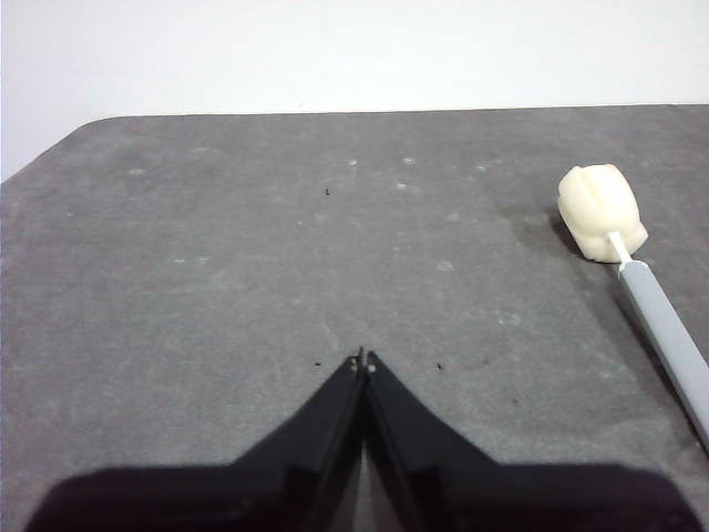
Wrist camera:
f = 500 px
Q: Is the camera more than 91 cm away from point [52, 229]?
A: no
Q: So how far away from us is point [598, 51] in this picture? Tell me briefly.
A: That's 69.9 cm.
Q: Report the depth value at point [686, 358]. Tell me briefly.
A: The camera is 27.5 cm from point [686, 358].
